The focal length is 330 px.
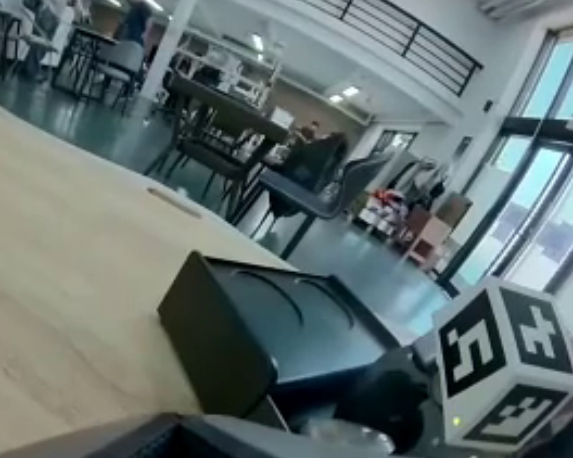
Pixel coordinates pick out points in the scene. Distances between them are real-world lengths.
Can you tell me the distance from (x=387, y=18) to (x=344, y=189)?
5.292m

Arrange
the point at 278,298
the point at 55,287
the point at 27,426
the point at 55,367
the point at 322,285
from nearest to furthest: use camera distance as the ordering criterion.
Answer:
the point at 27,426 < the point at 55,367 < the point at 55,287 < the point at 278,298 < the point at 322,285

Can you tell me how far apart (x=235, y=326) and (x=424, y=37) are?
21.176ft

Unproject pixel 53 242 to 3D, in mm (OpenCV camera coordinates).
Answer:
(-239, 11, 283)

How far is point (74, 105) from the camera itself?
2.634 m

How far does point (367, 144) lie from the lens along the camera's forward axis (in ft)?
19.479

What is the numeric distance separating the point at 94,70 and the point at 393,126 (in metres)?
4.819

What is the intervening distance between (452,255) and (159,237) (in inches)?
197.67

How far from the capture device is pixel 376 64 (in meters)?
5.328

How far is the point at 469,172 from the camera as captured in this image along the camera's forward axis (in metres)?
5.094

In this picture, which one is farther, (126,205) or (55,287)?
(126,205)

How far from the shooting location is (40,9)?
2.401 metres

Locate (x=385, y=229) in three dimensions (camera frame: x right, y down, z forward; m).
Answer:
(1.410, -0.007, 4.892)

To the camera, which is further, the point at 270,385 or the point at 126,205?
the point at 126,205

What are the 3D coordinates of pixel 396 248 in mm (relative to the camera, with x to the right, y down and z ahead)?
(1588, 268, 4940)

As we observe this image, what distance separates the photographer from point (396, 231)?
4.947 meters

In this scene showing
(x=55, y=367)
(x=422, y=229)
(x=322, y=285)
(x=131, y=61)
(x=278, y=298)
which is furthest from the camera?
(x=422, y=229)

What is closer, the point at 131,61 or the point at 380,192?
the point at 131,61

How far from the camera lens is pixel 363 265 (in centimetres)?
307.9

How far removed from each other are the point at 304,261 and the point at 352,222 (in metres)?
2.726

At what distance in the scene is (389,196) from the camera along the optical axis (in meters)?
4.848

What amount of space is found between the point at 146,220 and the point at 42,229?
0.568 ft

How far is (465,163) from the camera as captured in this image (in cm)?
502.7
